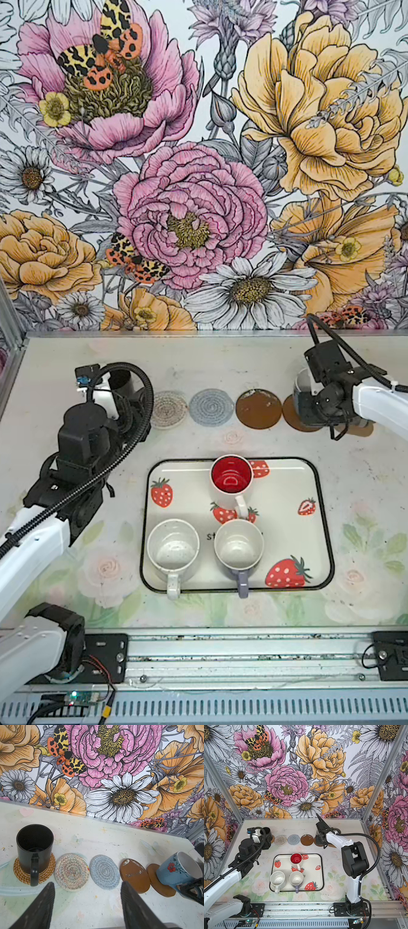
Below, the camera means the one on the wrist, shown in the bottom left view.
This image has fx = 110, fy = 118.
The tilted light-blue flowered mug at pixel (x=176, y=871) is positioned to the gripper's right.
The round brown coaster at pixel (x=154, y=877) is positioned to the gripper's right.
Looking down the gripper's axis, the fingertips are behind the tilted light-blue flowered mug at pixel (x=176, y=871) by 17.7 cm.
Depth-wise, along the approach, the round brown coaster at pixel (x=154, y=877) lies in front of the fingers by 22.2 cm.
